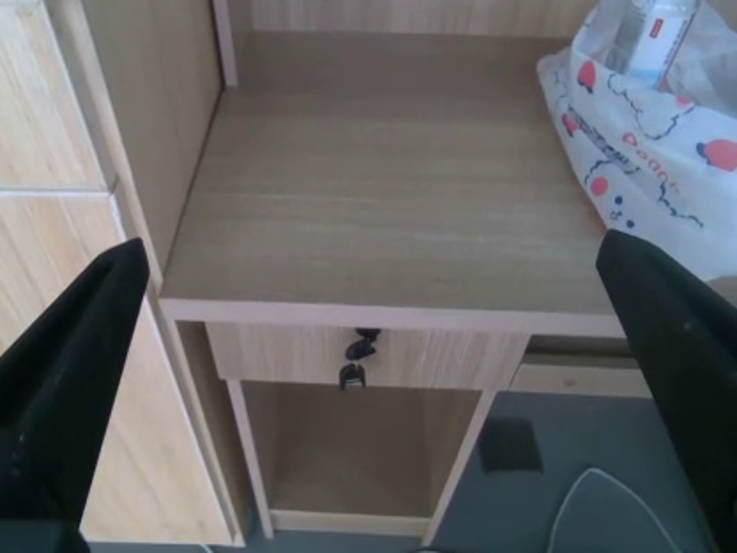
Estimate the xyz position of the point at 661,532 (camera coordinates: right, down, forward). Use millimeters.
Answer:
(480, 423, 1000)

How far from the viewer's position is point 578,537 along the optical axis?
988mm

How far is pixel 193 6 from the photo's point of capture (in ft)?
1.653

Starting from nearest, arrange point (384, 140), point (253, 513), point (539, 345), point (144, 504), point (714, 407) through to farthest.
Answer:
point (714, 407) → point (539, 345) → point (384, 140) → point (144, 504) → point (253, 513)

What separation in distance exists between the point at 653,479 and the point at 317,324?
862mm

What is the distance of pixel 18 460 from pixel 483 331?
0.414 meters

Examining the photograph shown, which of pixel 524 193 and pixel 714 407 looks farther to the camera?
pixel 524 193

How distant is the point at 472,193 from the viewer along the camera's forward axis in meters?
0.539

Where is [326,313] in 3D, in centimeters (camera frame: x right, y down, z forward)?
(-3.3, 3.0, 44.9)

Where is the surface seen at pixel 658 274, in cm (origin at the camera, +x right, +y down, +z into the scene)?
(5.5, 0.0, 11.6)

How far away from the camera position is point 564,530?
99.3 cm

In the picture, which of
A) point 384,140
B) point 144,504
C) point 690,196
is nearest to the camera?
point 690,196

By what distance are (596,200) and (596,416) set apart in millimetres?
733

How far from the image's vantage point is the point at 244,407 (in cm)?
61.1

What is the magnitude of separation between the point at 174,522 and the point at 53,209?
57.2 centimetres

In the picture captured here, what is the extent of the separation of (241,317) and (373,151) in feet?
0.723

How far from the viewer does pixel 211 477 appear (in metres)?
0.686

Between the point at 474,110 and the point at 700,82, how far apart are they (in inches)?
8.88

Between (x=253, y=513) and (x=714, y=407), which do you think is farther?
(x=253, y=513)

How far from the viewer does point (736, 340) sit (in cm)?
10.0

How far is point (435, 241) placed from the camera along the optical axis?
1.628 ft

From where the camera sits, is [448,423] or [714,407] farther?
[448,423]

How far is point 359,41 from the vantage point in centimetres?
70.0
